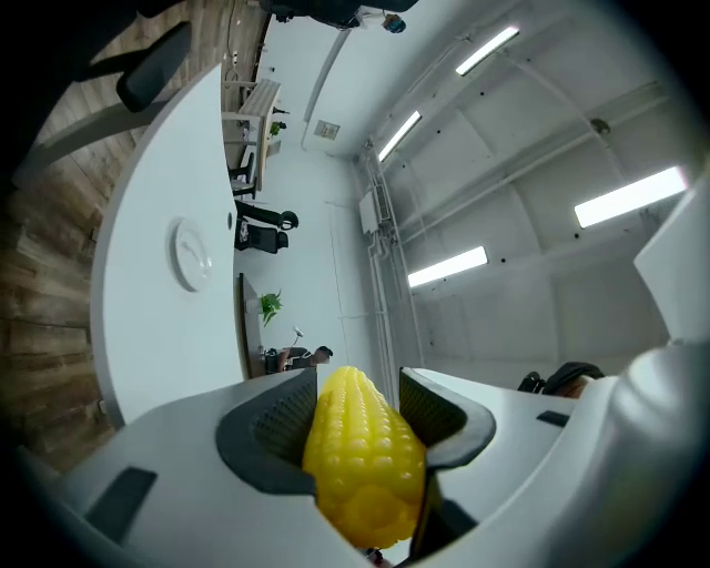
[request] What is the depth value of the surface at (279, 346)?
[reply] 2.58 m.
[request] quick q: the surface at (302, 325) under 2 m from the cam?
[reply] Nope.
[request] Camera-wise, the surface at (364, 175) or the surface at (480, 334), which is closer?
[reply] The surface at (480, 334).
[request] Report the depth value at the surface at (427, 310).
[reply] 3.29 m.
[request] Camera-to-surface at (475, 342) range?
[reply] 2.40 m.
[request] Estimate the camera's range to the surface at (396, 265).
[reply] 3.39 m.
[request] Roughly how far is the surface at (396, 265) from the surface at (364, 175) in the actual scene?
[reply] 2.83 m.
